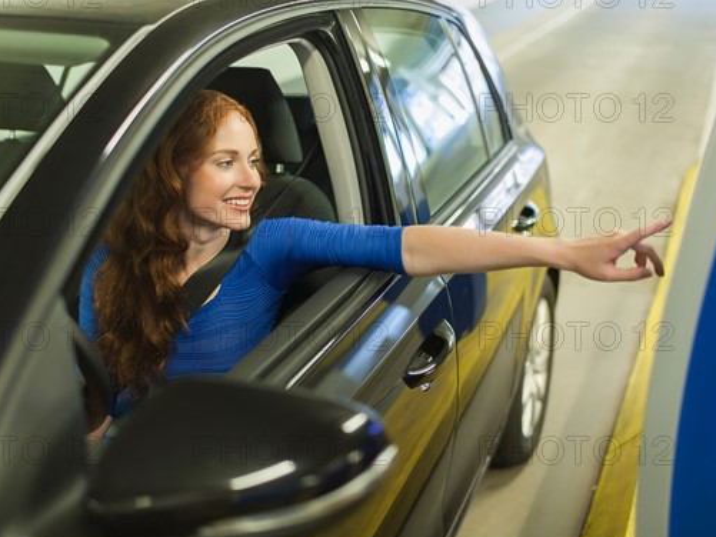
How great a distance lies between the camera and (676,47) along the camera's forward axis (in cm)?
1369

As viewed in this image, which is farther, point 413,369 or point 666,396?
point 413,369

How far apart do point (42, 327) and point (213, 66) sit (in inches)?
23.3

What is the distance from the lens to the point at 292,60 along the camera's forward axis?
112 inches

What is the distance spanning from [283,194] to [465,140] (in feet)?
2.16

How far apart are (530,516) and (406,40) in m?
1.47

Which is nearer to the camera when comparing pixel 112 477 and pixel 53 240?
pixel 112 477

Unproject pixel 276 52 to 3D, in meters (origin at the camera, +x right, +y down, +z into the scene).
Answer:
(-0.32, -0.85, 4.10)

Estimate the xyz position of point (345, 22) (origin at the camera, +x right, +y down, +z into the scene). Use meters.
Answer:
(-0.03, -0.52, 2.18)

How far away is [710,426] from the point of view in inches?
60.5

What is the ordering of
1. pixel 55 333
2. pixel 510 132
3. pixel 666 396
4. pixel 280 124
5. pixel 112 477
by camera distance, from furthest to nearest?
pixel 510 132 > pixel 280 124 > pixel 666 396 > pixel 55 333 > pixel 112 477

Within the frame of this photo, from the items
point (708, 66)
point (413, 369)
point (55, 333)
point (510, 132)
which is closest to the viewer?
point (55, 333)

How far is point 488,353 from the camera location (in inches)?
98.6

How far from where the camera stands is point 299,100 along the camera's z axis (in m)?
2.68

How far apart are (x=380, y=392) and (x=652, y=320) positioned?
305cm

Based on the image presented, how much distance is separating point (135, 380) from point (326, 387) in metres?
0.48

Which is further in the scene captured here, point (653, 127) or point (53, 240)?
point (653, 127)

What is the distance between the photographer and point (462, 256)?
1990mm

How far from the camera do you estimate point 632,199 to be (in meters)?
6.75

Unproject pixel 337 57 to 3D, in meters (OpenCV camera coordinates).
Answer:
(-0.04, -0.44, 2.15)

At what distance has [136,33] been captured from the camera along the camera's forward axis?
1.60 meters

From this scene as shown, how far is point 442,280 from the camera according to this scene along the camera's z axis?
2.19 metres

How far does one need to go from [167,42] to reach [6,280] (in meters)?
0.51
